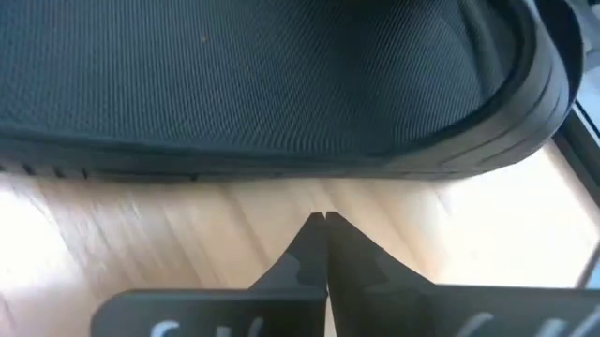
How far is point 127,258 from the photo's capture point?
0.308 ft

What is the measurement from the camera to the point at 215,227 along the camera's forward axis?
10.7 cm

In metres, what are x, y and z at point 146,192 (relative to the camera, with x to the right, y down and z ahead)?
(-0.051, 0.008, 0.102)

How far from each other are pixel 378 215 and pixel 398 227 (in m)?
0.012

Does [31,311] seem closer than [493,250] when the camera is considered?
Yes

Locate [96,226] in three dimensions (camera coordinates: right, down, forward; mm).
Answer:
(-62, 17, 93)

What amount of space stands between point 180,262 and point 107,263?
21 millimetres

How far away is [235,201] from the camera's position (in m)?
0.112

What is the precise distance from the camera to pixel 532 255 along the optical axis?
16.6cm

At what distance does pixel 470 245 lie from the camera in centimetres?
15.0

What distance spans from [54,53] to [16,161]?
3.7cm

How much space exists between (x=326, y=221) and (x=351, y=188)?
1.61 inches

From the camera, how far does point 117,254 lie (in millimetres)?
93

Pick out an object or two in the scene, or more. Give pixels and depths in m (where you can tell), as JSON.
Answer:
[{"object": "light wooden table", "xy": [141, 233], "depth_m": 0.097}, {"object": "black ribbed slide", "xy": [280, 84]}]

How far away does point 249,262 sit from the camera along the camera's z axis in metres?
0.108

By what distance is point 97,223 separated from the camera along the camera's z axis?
93mm

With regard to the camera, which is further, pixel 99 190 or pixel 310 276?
pixel 99 190

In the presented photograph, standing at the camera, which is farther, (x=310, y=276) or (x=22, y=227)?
(x=22, y=227)
